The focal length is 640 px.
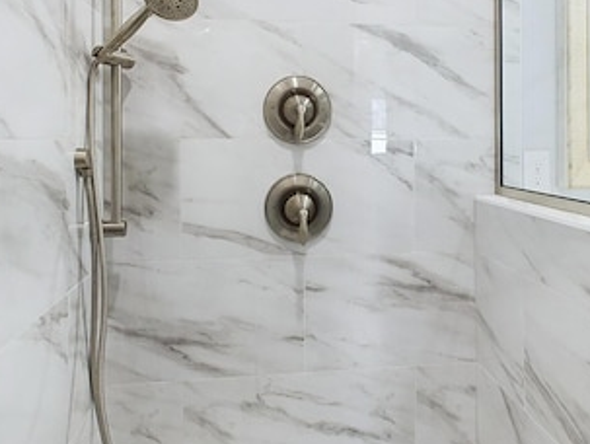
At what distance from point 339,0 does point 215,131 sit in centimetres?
44

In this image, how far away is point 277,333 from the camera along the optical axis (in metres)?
1.59

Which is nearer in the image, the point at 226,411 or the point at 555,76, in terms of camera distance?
the point at 555,76

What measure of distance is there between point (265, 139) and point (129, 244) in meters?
0.40

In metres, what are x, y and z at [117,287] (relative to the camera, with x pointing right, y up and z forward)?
(-0.41, -0.15, 1.55)

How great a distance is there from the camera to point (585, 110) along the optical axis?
1.27m

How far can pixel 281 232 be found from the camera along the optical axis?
156cm

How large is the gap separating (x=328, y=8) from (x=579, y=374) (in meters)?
0.95

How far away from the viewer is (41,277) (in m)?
1.06

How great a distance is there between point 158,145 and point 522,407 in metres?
0.98

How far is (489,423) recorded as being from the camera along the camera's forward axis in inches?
62.0

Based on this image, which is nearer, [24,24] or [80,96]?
[24,24]

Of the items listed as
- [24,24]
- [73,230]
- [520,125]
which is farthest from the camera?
[520,125]

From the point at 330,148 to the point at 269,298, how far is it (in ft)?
1.27

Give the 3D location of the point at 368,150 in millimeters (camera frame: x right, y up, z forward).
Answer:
(183, 178, 1569)

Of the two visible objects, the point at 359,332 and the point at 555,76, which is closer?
the point at 555,76

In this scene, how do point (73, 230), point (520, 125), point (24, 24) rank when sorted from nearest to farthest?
point (24, 24) < point (73, 230) < point (520, 125)

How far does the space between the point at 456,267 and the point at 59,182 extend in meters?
0.97

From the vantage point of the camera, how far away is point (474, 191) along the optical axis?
1.61 metres

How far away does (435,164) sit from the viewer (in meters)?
1.59

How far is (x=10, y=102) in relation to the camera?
90cm

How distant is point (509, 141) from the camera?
1550 mm

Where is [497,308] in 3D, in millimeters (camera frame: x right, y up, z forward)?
(462, -192, 1486)
